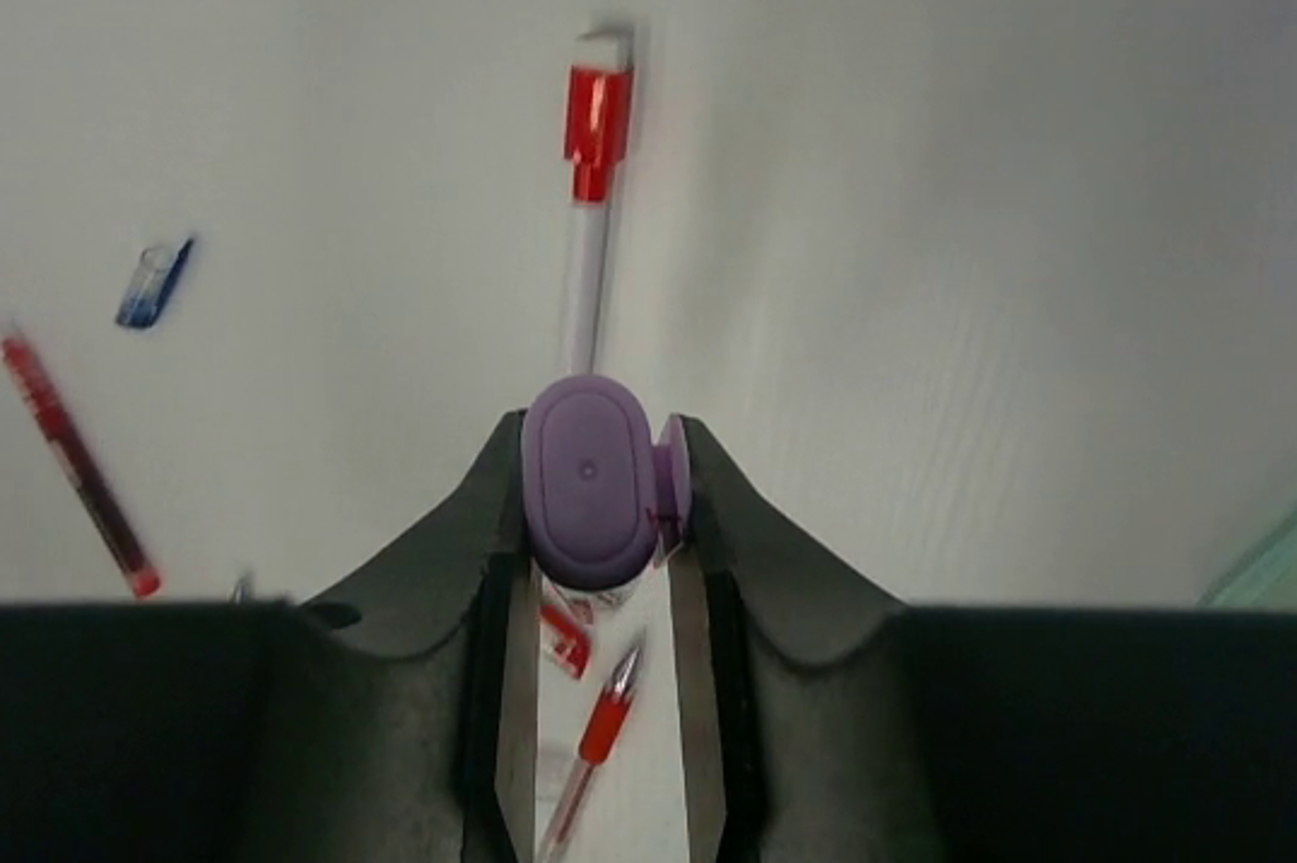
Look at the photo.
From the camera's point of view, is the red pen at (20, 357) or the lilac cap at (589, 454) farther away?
red pen
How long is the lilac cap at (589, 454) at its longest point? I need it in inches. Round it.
1
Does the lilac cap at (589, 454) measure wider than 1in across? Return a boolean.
False
